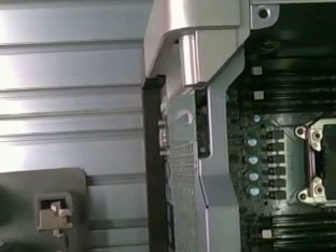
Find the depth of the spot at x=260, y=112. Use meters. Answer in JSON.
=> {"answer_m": 0.373}
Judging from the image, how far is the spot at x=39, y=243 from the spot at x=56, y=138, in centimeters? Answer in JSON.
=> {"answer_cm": 9.3}
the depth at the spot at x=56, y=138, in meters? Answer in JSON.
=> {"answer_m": 0.369}
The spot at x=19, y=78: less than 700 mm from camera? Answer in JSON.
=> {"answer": true}
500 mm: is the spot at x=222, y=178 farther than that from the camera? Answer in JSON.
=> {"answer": false}
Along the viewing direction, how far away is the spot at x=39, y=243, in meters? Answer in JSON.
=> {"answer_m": 0.352}
